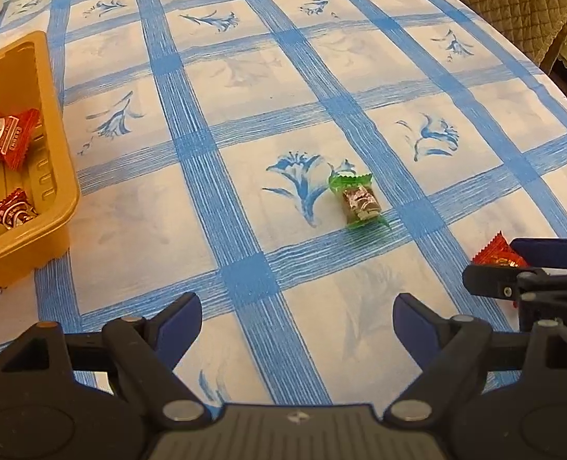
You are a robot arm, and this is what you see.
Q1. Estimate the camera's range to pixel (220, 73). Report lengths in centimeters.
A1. 31.7 cm

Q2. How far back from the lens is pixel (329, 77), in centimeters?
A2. 32.0 cm

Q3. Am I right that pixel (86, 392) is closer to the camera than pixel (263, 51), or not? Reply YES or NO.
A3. YES

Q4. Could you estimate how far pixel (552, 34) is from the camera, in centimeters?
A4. 61.7 cm

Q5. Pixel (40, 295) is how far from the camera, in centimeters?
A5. 21.0 cm

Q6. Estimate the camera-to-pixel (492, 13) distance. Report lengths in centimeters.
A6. 72.8 cm

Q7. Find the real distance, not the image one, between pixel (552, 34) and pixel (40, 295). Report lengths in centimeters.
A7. 96.4 cm

